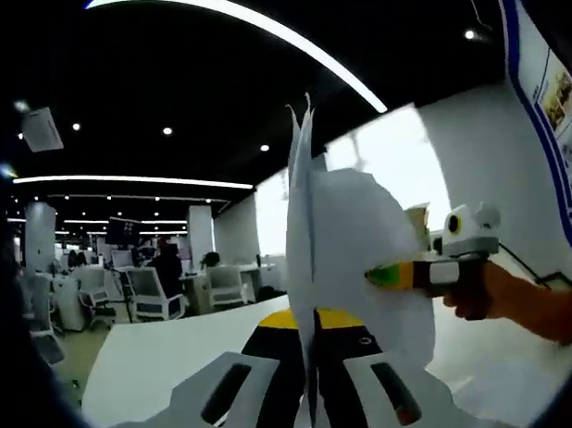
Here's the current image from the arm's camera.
depth of the spot at (415,214) (meters): 1.39
the spot at (262,305) camera depth (meters): 0.90
range to the spot at (267,288) (meters): 3.20
farther of the spot at (440,199) and the spot at (275,211): spot at (275,211)
